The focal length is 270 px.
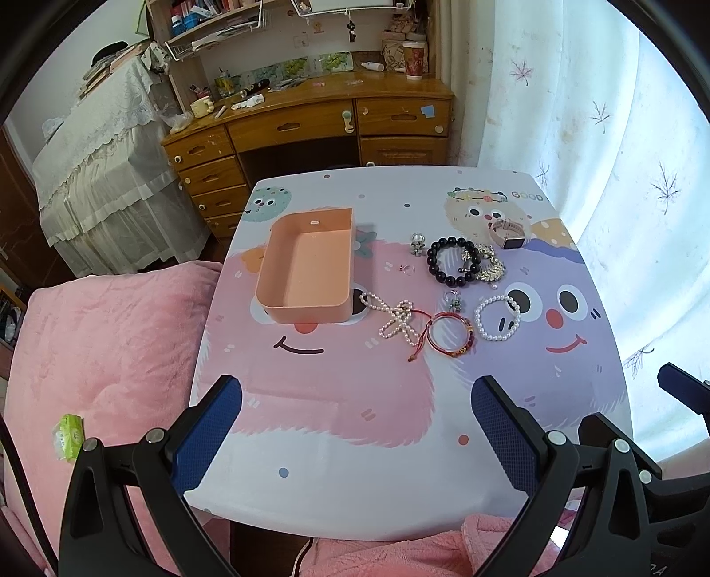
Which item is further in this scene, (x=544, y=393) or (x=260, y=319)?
(x=260, y=319)

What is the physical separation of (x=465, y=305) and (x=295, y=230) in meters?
0.302

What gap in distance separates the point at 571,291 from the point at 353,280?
36.5 centimetres

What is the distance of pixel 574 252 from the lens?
389 millimetres

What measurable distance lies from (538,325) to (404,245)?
244 millimetres

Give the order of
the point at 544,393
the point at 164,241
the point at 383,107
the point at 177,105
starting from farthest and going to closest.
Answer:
the point at 164,241, the point at 177,105, the point at 383,107, the point at 544,393

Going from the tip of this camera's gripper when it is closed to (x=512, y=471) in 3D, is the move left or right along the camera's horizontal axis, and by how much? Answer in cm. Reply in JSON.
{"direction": "right", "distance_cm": 5.5}

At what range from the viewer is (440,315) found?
35.4 centimetres

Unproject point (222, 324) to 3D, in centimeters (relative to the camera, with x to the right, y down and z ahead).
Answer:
(-20.4, 3.6, 38.8)

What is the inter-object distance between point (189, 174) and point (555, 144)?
4.354 ft

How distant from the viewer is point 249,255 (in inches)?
17.91

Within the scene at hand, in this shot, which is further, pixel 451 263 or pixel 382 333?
pixel 451 263

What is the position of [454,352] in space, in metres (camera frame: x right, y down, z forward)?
(0.126, 0.064, 0.322)

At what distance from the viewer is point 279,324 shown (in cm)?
37.7

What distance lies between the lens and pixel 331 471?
270 millimetres

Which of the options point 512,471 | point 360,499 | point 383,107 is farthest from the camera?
point 383,107

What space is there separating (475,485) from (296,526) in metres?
0.213

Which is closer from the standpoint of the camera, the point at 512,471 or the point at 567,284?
the point at 512,471

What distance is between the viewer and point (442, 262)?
0.404 meters

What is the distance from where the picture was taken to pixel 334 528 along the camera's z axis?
0.762ft

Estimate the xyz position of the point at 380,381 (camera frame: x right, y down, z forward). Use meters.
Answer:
(0.033, 0.098, 0.321)

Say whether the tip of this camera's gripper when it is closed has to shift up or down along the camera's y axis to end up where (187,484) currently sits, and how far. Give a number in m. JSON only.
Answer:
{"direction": "down", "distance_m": 0.022}

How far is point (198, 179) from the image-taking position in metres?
1.012

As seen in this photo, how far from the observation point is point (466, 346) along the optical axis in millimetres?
325

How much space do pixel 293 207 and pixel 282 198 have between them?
0.152 ft

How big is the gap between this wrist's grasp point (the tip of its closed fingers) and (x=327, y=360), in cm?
21.8

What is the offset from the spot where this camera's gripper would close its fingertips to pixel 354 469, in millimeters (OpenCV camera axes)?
(1, 157, 138)
